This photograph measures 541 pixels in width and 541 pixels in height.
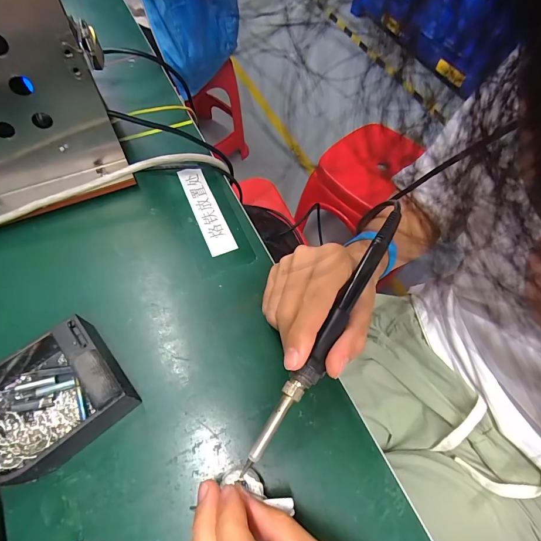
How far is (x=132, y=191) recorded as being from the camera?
33.9cm

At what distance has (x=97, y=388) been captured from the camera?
0.216 m

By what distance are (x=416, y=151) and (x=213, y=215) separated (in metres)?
0.679

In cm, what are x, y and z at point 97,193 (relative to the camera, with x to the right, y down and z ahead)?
(-16.9, -7.5, 32.7)

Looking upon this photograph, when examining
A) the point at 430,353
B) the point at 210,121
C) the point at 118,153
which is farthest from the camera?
the point at 210,121

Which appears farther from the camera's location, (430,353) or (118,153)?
(430,353)

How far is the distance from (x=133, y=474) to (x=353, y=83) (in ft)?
4.596

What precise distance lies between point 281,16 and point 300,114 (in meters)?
0.382

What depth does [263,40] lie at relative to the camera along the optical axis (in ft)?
3.457

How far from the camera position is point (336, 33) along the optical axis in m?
1.125

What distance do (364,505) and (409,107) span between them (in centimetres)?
136.6

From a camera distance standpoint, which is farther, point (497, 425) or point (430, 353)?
point (430, 353)

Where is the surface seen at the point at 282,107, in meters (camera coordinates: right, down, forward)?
(0.045, -0.632, 1.297)

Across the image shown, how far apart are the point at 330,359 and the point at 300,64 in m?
1.244

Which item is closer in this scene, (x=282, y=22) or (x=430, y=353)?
(x=430, y=353)

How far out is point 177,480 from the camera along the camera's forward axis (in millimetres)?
225

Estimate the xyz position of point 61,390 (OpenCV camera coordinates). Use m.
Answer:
(-0.150, 0.086, 0.242)

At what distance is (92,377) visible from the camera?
0.219 metres

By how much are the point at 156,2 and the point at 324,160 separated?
53.6 centimetres

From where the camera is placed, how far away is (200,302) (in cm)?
28.8

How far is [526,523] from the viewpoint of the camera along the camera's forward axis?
0.355 meters

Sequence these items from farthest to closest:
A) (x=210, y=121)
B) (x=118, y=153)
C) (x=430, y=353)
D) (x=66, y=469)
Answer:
(x=210, y=121)
(x=430, y=353)
(x=118, y=153)
(x=66, y=469)

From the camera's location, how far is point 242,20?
0.944 m
